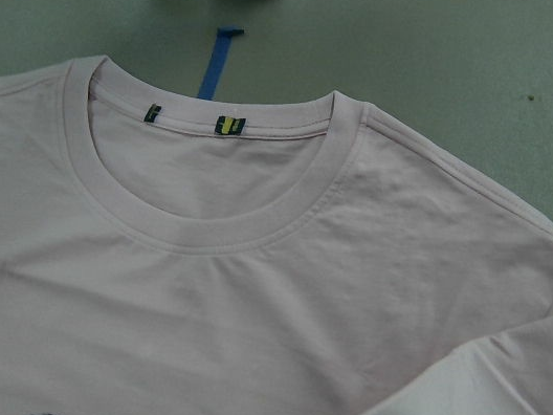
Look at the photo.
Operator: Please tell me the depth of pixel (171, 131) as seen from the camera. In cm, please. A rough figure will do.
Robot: 29 cm
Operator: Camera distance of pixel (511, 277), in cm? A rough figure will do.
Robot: 23 cm
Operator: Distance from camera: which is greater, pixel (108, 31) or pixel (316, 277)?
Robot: Pixel (108, 31)
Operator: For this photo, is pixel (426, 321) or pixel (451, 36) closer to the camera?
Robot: Pixel (426, 321)
